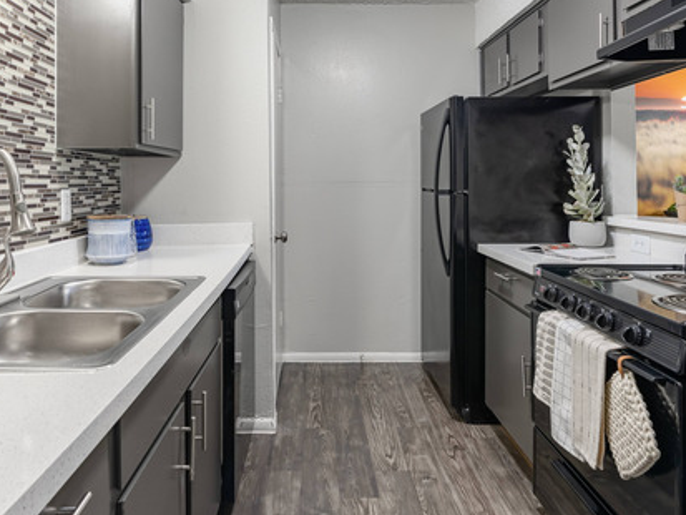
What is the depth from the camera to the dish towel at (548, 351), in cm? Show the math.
Edge pixels: (554, 309), (538, 399)
Physical size parallel to the image plane ~ 30.8 cm
Size in the image = sqrt((554 - 538)**2 + (399 - 309)**2) = 91 px
Focal length ~ 510 px
Distance from the camera = focal length * physical size / size in the image = 510 * 30.8 / 91 = 172.6 cm
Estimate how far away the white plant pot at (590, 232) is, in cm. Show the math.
Edge pixels: (568, 233), (607, 233)
Physical size parallel to the image plane ~ 18.7 cm
Size in the image = 607 - 568 = 39 px
Distance from the camera = focal length * physical size / size in the image = 510 * 18.7 / 39 = 244.5 cm
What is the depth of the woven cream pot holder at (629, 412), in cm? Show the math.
Edge pixels: (618, 360), (650, 468)
Physical size parallel to the image plane ~ 28.8 cm
Size in the image = sqrt((650 - 618)**2 + (468 - 360)**2) = 113 px
Distance from the camera = focal length * physical size / size in the image = 510 * 28.8 / 113 = 130.0 cm
